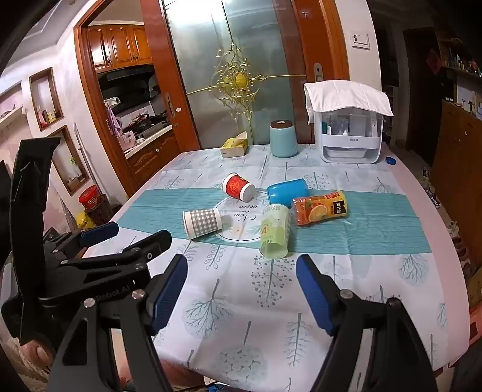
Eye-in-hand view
What's the end-to-end length of the red paper cup located at 236,187? Report lengths in meters. A rough figure will do.
0.10 meters
How long is the grey checked paper cup located at 199,222 physically? Report lengths in meters. A rough figure will do.
0.09 meters
Does the red paper cup located at 236,187 stretch wider than 0.1 meters? Yes or no?
no
From the camera, how far is the grey checked paper cup located at 199,222? Report lengths in meters. A rough figure will do.
0.41 meters
The blue plastic cup located at 283,192 — depth? Report lengths in meters. A rough figure will do.
0.45 meters
Estimate the real-world distance between the grey checked paper cup located at 199,222 and the red paper cup located at 236,187. Report lengths in meters. A rough figure will do.
0.16 meters
